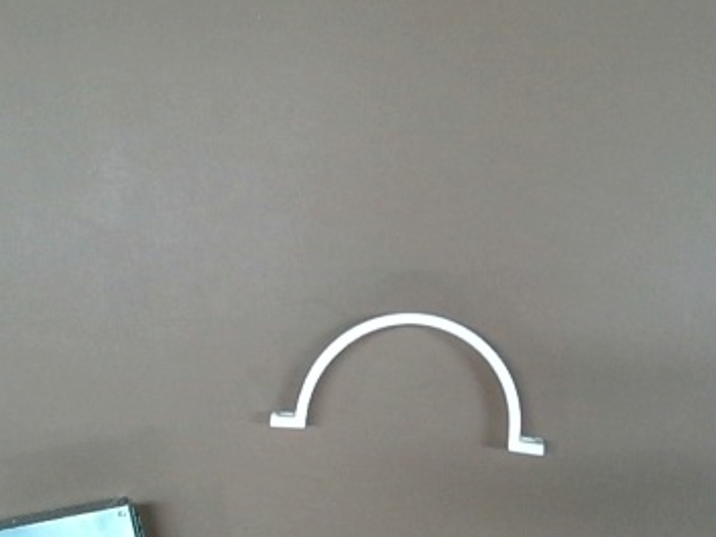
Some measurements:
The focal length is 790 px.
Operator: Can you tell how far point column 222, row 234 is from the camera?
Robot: About 59.0 cm.
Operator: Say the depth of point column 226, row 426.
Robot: I'd say 58.6 cm.
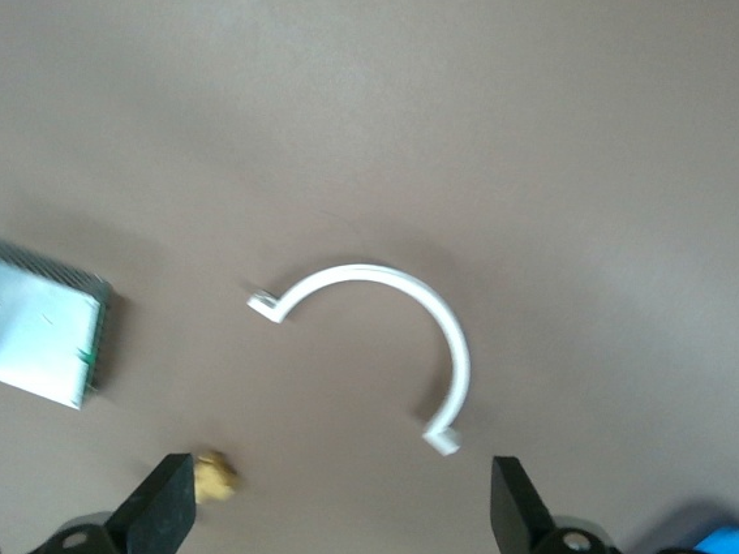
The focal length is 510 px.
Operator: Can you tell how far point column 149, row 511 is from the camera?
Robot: About 12.0 cm.
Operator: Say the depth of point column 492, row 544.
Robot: I'd say 43.9 cm.
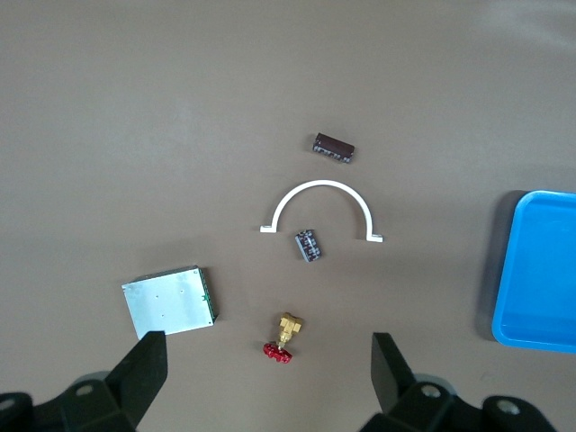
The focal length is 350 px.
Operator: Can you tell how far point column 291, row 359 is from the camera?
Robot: About 61.6 cm.
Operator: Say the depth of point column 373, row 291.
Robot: I'd say 59.9 cm.
